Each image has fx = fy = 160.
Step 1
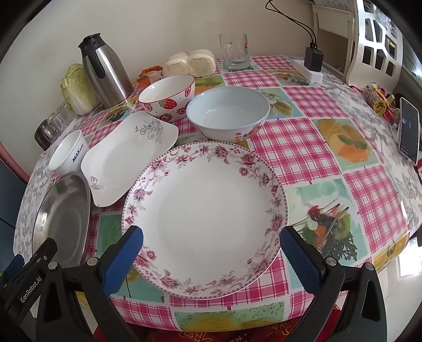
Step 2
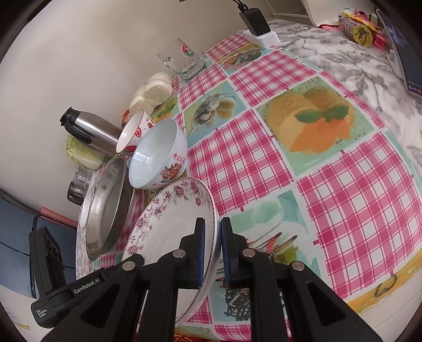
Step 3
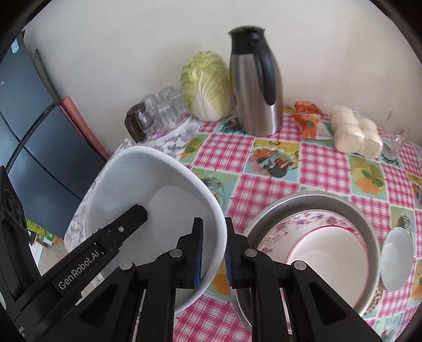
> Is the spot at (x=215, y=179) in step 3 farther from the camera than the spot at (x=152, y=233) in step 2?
yes
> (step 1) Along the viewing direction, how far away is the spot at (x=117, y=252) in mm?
71 millimetres
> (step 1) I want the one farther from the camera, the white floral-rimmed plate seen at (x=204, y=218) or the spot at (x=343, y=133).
the spot at (x=343, y=133)
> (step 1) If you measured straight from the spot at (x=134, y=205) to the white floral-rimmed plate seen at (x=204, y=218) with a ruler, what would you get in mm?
89 millimetres
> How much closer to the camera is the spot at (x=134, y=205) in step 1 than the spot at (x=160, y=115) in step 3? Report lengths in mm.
279 millimetres
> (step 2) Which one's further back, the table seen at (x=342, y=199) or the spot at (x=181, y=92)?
the spot at (x=181, y=92)
